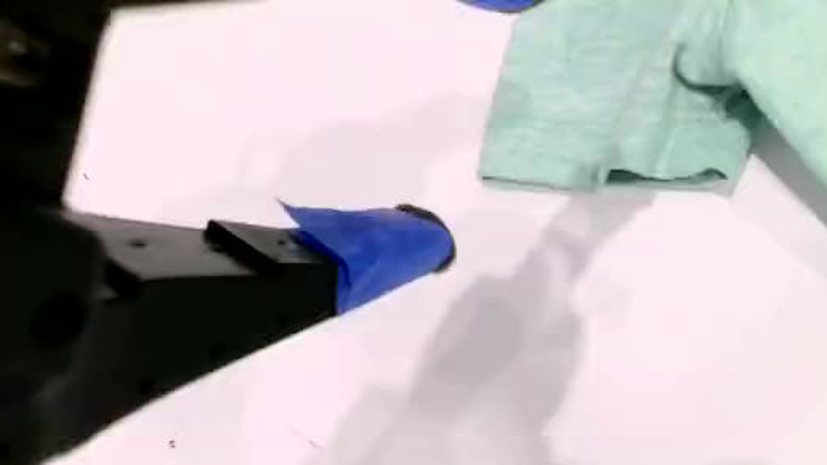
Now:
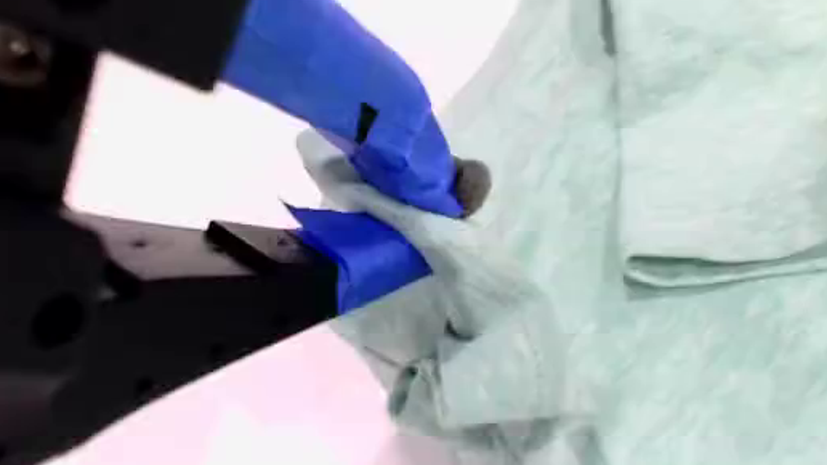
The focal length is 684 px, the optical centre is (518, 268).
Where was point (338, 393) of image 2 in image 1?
[410, 156]
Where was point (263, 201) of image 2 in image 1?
out of view
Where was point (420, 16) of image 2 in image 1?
out of view
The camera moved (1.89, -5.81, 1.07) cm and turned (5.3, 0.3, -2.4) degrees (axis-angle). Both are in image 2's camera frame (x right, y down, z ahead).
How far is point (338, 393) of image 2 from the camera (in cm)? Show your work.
Same point in image 1: (410, 156)
Lens distortion: too large to triangulate
Depth ~ 19.5 cm
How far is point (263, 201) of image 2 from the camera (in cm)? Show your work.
Same point in image 1: out of view, so can't triangulate
Depth ~ 24.2 cm
